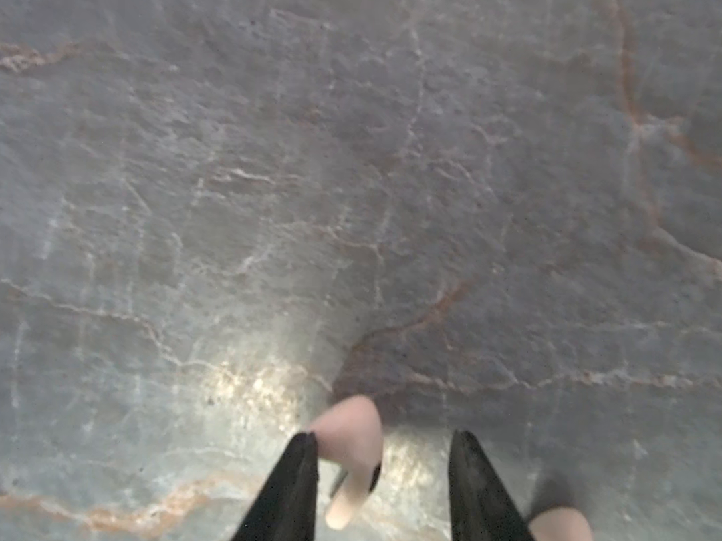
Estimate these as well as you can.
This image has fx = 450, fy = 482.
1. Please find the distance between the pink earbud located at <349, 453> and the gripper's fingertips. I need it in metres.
0.008 metres
